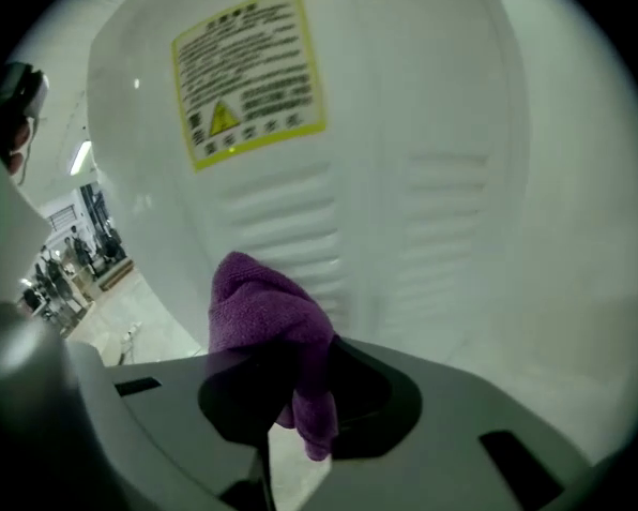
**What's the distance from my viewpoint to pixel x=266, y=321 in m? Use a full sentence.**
The camera is separated from pixel x=266, y=321 by 0.087 m.

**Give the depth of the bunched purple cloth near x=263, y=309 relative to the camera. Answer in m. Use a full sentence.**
The camera sees the bunched purple cloth near x=263, y=309 at a depth of 0.090 m.

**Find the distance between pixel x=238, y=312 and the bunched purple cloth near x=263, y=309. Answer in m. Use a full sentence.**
Taking depth into account, pixel x=238, y=312 and the bunched purple cloth near x=263, y=309 are 0.017 m apart.

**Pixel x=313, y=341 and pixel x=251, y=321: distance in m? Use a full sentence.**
The real-world distance between pixel x=313, y=341 and pixel x=251, y=321 is approximately 0.039 m.

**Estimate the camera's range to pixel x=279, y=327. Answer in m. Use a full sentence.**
Pixel x=279, y=327 appears at a camera distance of 0.088 m.

